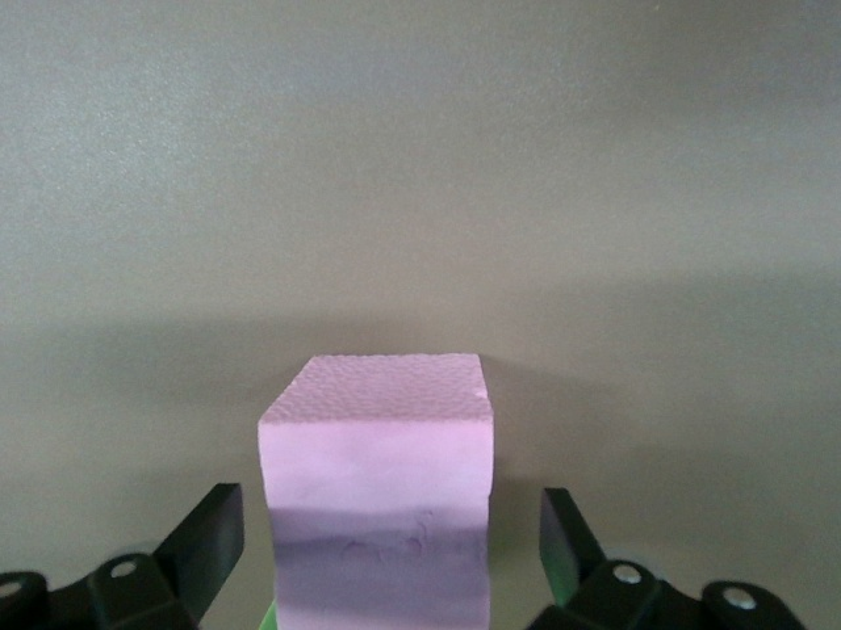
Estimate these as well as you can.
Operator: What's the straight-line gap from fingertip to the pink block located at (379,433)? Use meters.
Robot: 0.05 m
